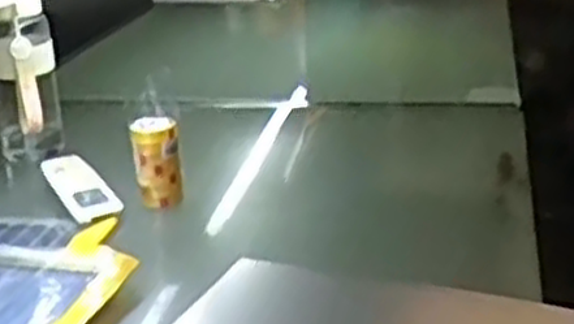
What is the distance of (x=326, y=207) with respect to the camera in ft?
5.418

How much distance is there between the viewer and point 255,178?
1.692 meters

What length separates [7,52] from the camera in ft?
4.039

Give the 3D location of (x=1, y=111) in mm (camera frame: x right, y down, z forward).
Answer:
(-387, -69, 1293)

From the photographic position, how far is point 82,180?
1139 mm

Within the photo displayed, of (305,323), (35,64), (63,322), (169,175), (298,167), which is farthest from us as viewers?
(298,167)

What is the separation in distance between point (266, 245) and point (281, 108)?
29.4cm

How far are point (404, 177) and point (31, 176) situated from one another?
19.72 inches

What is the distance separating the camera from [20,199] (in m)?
1.263

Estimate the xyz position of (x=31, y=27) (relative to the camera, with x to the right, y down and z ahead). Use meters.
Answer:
(-0.334, -0.175, 1.245)

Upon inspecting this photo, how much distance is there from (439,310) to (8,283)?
0.402 m

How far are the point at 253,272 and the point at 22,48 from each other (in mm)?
495

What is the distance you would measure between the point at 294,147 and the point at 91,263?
0.761m

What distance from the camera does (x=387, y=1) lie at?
289.8cm

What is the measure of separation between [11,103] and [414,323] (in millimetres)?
667

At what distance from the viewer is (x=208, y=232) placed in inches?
69.65

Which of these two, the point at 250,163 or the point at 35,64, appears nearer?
the point at 35,64

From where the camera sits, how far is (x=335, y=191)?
1.633 m

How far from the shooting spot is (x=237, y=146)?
1.650 m

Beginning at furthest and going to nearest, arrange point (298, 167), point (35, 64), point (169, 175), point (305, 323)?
point (298, 167)
point (35, 64)
point (169, 175)
point (305, 323)

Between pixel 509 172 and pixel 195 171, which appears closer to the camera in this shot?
pixel 509 172

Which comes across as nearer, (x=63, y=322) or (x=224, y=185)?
(x=63, y=322)

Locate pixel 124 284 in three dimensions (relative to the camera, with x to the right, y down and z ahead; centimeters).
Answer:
(-14.9, 11.2, 87.6)
